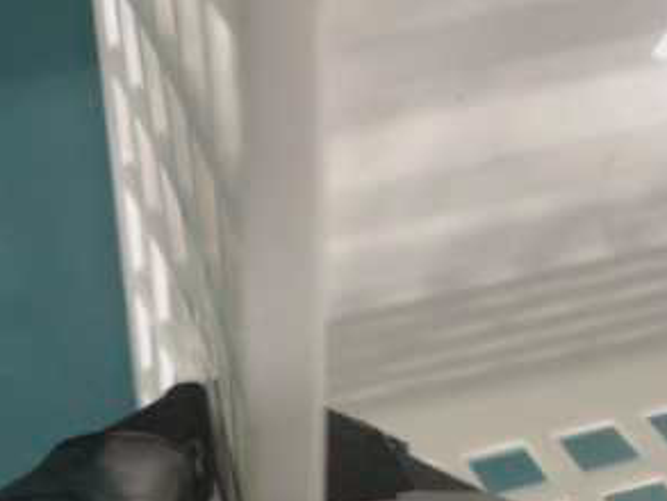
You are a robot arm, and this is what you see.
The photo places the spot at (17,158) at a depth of 0.21 metres.
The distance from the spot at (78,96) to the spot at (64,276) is 0.03 metres.
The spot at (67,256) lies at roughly 0.22 metres from the camera.
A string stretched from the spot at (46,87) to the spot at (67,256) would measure 0.03 metres.
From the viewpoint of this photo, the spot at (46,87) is 0.21 metres away.
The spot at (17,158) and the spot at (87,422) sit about 0.05 metres from each other.
